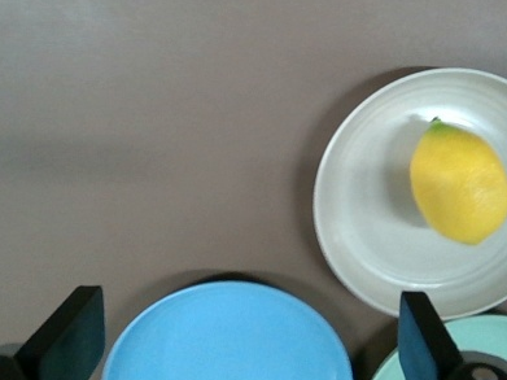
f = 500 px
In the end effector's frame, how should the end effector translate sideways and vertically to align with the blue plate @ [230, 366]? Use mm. left by 34 millimetres; down by 156 millimetres
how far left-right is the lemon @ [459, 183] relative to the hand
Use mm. right by 127 millimetres
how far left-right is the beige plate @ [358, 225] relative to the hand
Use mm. right by 68 millimetres
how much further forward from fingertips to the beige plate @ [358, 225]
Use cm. about 22.7 centimetres
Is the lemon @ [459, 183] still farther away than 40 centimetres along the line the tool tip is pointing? nope
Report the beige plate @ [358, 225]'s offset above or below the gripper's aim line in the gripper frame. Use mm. down by 36 millimetres
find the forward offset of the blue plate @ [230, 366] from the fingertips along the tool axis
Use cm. about 23.1 centimetres
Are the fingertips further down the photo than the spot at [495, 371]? nope
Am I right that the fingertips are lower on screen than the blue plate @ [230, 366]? nope
